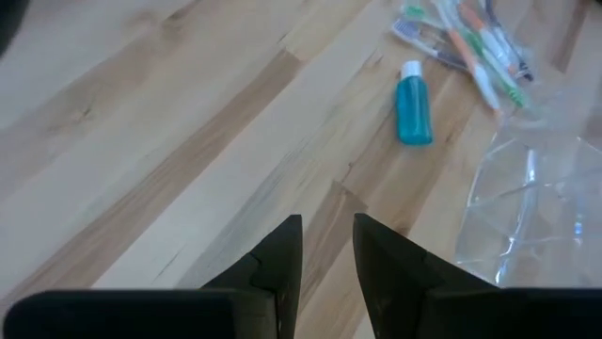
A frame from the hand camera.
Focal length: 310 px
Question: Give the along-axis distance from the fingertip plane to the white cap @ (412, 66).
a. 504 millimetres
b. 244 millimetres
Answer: b

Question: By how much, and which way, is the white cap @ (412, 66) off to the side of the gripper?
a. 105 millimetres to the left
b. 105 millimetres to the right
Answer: b

